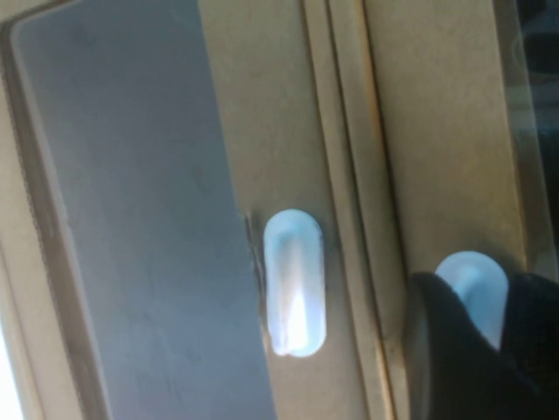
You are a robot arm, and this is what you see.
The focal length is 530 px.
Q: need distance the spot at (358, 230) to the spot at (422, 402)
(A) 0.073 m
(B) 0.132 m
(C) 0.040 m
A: C
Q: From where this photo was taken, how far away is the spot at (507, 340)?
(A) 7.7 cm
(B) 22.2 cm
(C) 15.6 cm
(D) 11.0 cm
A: D
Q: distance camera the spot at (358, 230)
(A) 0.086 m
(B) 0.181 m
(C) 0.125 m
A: C
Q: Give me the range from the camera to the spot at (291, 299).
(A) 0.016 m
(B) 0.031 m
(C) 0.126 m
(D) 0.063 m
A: C
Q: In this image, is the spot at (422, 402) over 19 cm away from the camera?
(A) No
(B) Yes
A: A
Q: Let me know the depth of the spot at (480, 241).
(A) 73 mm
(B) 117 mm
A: B
